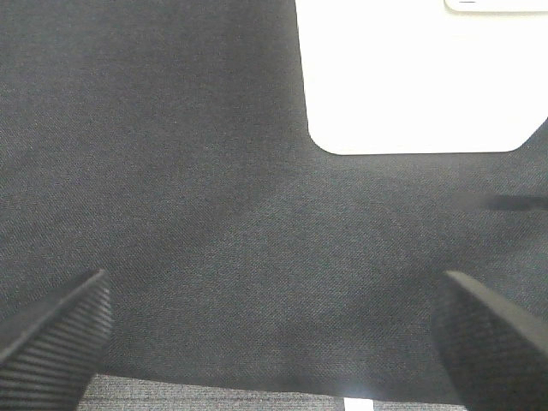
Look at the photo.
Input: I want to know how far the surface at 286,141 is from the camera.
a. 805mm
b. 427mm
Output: b.
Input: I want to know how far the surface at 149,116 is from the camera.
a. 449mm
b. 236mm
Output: a.
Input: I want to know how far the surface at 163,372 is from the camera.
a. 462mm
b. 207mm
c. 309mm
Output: c.
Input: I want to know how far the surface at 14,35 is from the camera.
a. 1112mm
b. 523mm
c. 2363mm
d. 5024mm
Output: b.
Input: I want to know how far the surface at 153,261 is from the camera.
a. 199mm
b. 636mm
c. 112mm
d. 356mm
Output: d.
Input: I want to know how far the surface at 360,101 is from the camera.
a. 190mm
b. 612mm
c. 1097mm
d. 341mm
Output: d.
